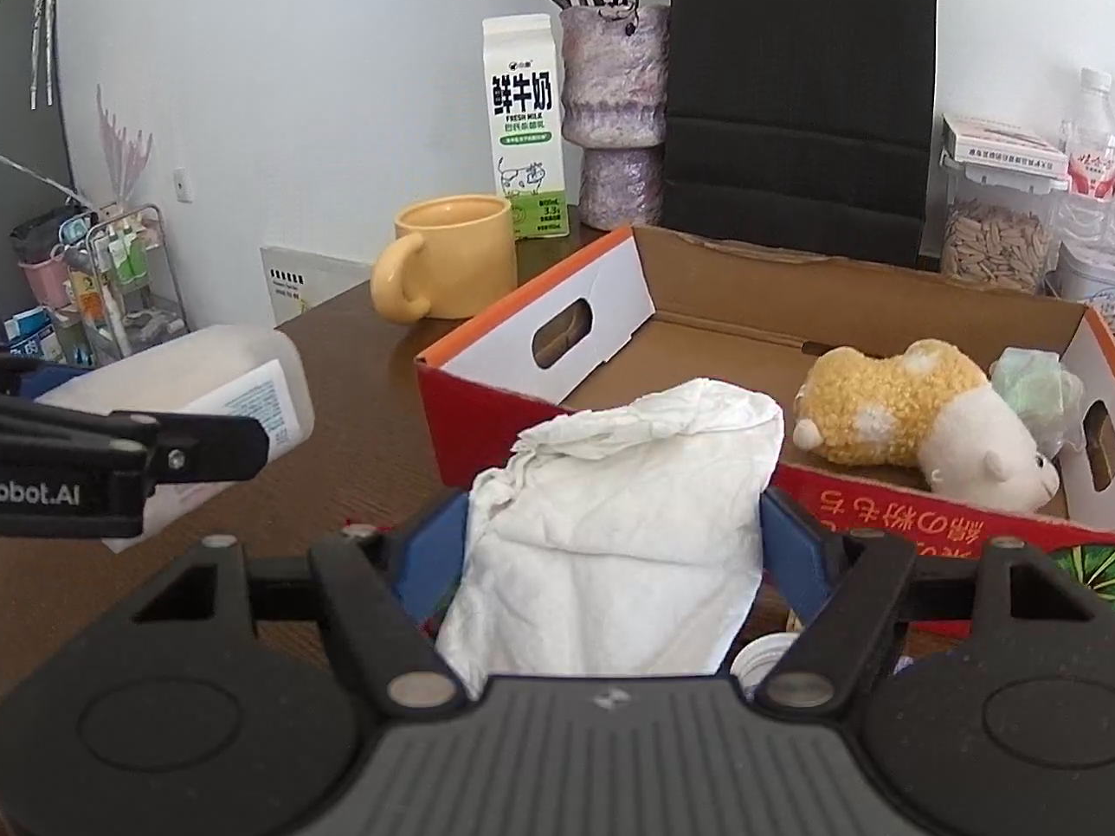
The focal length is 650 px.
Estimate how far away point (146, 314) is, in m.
1.54
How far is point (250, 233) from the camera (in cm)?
124.2
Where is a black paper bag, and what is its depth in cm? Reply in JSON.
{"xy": [802, 30], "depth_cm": 50.3}
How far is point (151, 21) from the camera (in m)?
1.17
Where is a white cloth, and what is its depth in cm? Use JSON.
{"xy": [615, 542], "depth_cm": 12.5}
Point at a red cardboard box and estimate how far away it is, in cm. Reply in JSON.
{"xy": [644, 311], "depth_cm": 46.4}
